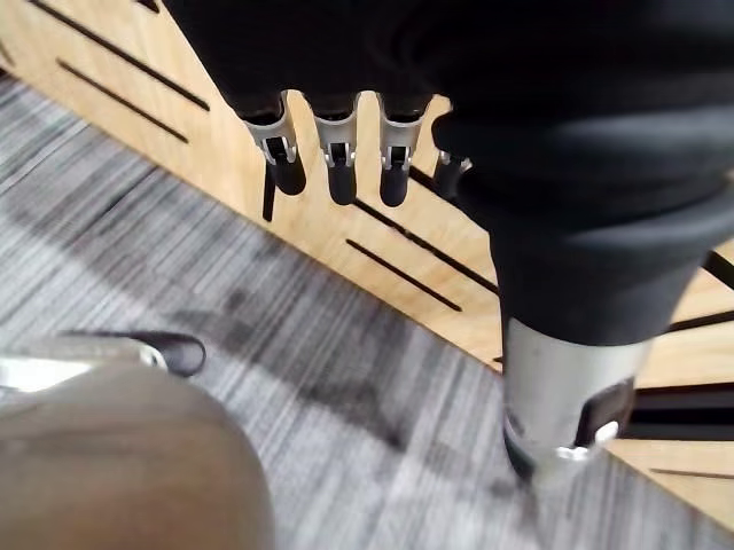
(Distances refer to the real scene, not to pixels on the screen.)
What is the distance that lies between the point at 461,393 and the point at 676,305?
73.3 cm

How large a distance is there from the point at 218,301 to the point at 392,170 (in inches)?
22.40

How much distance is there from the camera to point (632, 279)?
0.216ft

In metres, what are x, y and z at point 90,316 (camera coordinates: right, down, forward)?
(-0.470, 0.052, 0.570)

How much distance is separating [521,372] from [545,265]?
0.04 metres

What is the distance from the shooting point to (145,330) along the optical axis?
0.59 meters

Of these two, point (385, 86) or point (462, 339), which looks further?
point (462, 339)

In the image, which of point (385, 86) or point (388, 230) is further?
point (388, 230)

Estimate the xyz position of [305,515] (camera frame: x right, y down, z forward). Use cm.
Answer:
(-12.2, 39.7, 60.0)

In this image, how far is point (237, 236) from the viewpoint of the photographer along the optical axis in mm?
697

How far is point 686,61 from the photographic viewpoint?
43 mm

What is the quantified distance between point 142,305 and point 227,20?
25.84 inches

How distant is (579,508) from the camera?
77.5cm

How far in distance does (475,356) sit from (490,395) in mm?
94

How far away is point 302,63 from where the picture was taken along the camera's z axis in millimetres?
73

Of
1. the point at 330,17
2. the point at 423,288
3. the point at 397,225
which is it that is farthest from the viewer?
the point at 423,288

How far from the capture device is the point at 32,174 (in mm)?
613

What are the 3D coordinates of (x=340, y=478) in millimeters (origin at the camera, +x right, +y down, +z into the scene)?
(-66, 353, 633)

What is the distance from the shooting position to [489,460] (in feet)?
2.42

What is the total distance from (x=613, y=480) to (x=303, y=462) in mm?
732

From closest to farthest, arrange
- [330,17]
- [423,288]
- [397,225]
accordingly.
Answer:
[330,17] → [397,225] → [423,288]

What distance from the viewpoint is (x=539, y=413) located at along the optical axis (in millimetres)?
97

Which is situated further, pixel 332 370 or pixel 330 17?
pixel 332 370
